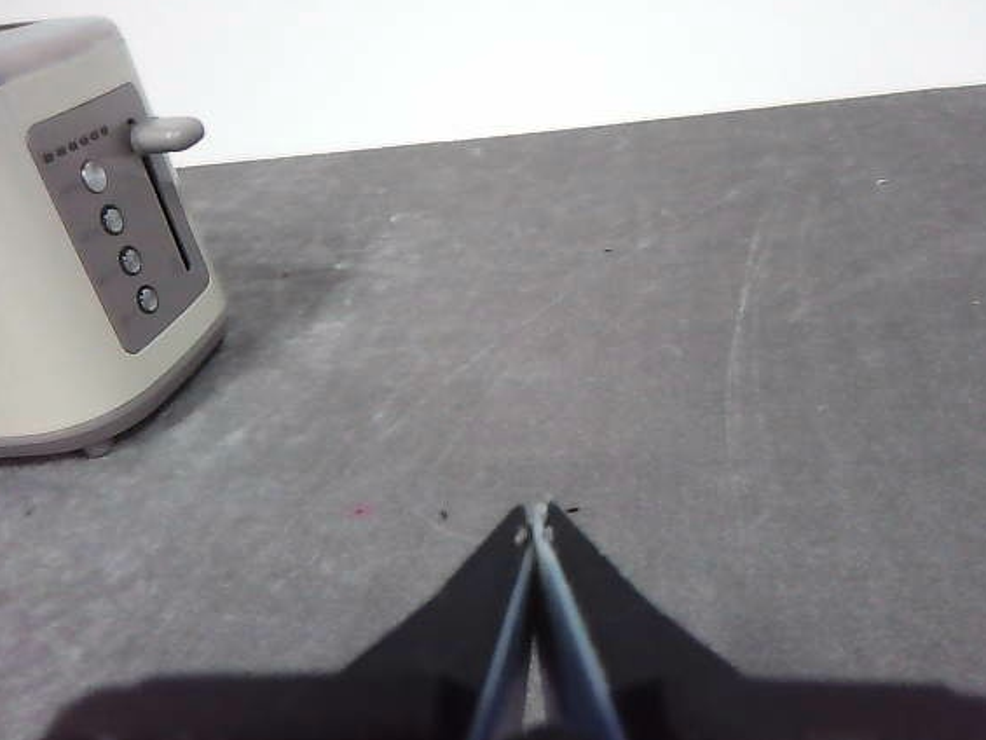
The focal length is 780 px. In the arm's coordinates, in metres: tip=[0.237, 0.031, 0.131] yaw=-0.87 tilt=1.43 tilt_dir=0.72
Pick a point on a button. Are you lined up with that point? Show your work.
Button: pixel (95, 177)
Where the gripper would land if lowered vertically: below the picture
Gap right in the picture ≈ -0.198 m
Gap up in the picture ≈ 0.259 m
Picture right, in the arm's axes = (cos(yaw), sin(yaw)) = (cos(-0.87), sin(-0.87)) = (0.645, -0.764)
Picture up, in the arm's axes = (-sin(yaw), cos(yaw)) = (0.764, 0.645)
Move = gap right × picture right + gap up × picture up = -0.198 × (0.645, -0.764) + 0.259 × (0.764, 0.645) = (0.070, 0.318) m
Target = tip + move = (0.237, 0.031) + (0.070, 0.318) = (0.307, 0.349) m
Distance to move = √(0.070² + 0.318²) = 0.326 m
Lined up (within 0.02 m)? 0.326 ≥ 0.02, so no
